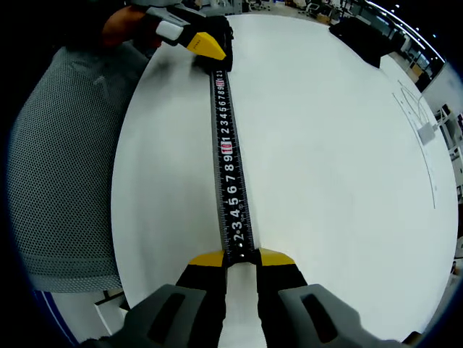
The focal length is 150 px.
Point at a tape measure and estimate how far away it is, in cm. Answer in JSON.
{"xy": [230, 188], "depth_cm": 12.8}
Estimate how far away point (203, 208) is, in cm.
13.5
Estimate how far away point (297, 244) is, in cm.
12.2
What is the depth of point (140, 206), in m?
0.138
